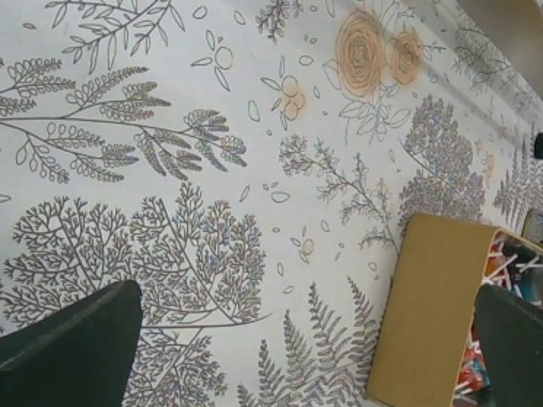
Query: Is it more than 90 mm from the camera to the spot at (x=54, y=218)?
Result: Yep
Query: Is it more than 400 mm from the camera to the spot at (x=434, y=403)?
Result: Nope
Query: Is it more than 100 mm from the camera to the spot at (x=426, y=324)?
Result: Yep
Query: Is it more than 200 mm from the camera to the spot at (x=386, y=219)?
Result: Yep
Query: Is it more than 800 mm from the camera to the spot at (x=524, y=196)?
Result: Nope
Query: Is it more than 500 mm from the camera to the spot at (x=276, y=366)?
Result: Nope
